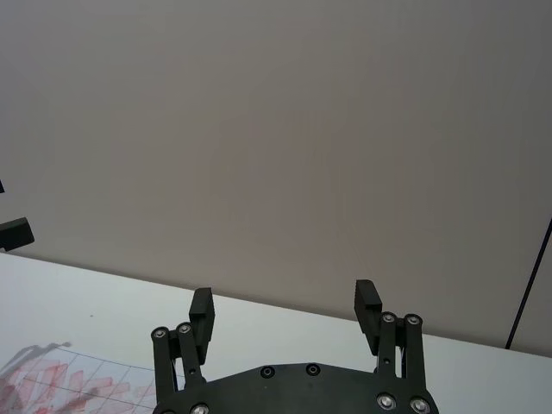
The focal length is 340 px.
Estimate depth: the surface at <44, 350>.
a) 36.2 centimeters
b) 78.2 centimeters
a
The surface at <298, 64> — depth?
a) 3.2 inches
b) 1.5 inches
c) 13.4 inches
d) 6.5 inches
c
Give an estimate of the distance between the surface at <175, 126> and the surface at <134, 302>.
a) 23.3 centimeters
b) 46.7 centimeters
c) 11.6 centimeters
a
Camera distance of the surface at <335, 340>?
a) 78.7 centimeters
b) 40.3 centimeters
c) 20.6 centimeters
b
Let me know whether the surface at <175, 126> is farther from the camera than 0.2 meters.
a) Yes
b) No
a
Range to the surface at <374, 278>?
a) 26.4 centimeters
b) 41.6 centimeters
b
